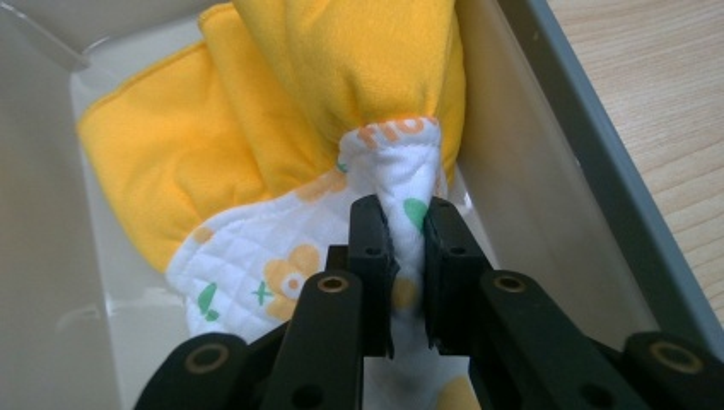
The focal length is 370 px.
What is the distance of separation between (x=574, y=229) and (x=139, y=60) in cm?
22.0

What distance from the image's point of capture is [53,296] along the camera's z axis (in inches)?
5.75

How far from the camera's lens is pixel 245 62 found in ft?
0.450

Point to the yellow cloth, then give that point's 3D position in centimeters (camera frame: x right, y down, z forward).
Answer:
(342, 77), at (-0.5, -3.1, 9.1)

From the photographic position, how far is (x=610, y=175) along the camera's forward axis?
88 mm

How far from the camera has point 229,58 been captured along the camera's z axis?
0.139m

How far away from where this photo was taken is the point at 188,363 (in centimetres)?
5.5

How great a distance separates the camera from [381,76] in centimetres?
9.0

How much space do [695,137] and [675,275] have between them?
0.473 feet

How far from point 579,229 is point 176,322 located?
16.5 cm

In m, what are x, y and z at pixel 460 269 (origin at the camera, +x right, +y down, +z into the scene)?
(0.020, 0.013, 0.075)

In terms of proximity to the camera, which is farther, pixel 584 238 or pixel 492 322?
pixel 584 238

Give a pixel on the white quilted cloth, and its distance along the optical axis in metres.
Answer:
[256, 274], 0.134 metres

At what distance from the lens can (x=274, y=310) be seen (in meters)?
0.124

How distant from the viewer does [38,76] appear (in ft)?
0.577

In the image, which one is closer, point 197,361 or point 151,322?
point 197,361

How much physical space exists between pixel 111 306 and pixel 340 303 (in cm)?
15.5

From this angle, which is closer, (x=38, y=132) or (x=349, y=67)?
(x=349, y=67)

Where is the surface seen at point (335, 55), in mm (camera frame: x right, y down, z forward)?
(-7, -37, 90)
